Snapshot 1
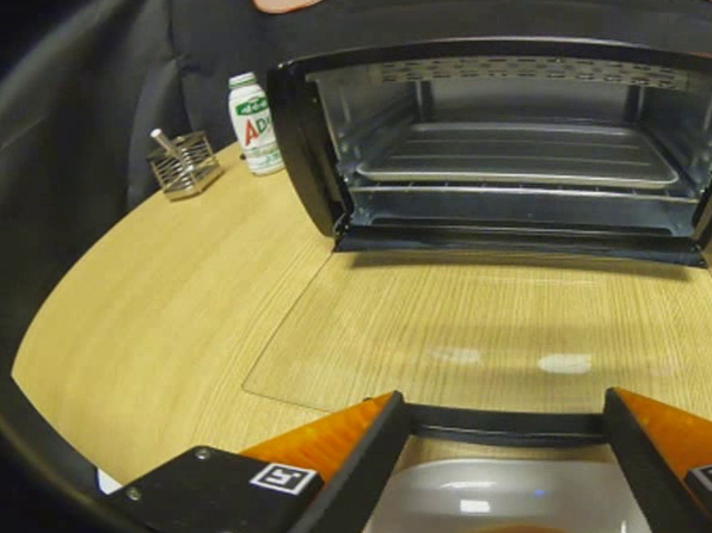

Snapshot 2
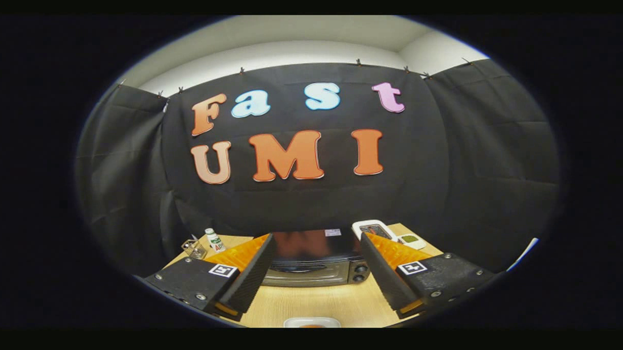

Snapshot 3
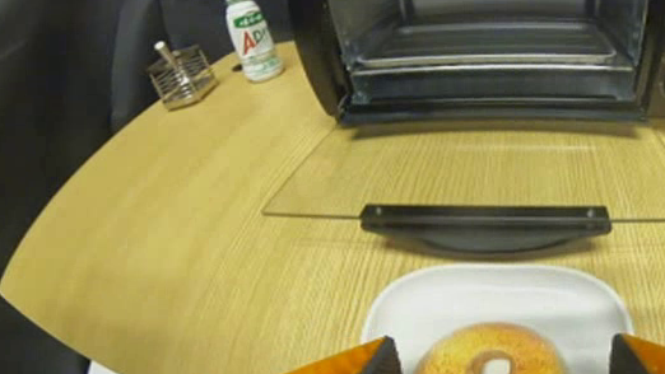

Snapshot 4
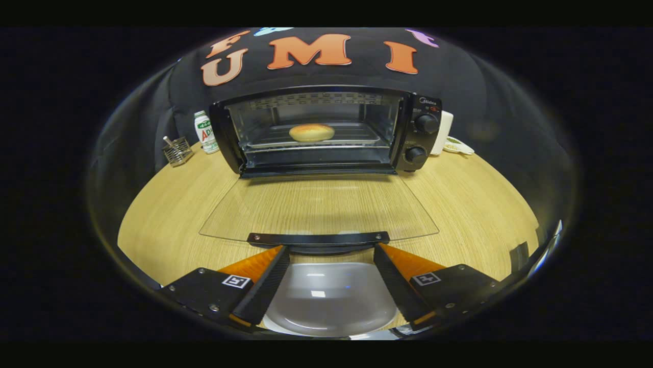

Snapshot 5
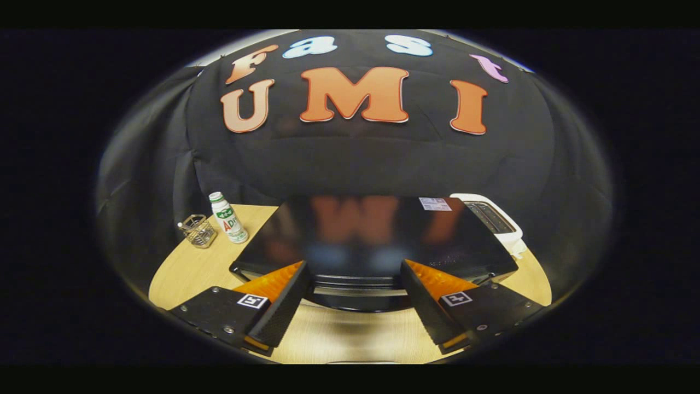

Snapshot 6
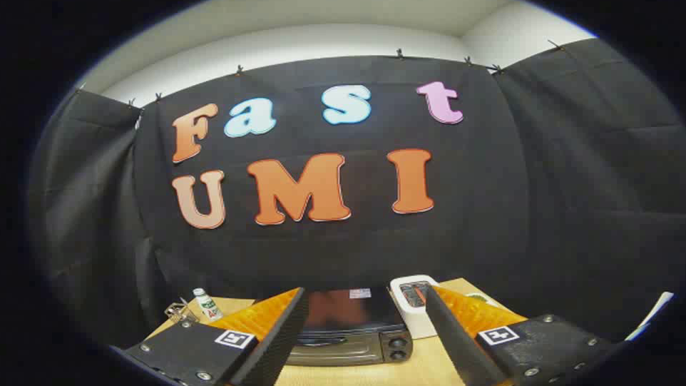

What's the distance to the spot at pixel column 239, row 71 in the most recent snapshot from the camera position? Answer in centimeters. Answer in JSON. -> {"estimate_cm": 91.9}
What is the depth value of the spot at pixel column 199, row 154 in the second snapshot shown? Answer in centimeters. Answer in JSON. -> {"estimate_cm": 87.7}
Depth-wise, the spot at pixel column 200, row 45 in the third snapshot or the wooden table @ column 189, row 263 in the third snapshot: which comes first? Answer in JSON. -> {"estimate": "wooden table @ column 189, row 263 in the third snapshot"}
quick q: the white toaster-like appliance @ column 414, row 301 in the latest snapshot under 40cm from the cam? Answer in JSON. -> {"estimate": false}
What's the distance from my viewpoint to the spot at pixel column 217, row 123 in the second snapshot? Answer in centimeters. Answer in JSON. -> {"estimate_cm": 85.1}
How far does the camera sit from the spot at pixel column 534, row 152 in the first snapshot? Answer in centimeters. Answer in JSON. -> {"estimate_cm": 27.4}
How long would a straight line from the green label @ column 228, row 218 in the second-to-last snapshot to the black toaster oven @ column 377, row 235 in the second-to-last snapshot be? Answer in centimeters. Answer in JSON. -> {"estimate_cm": 42.3}
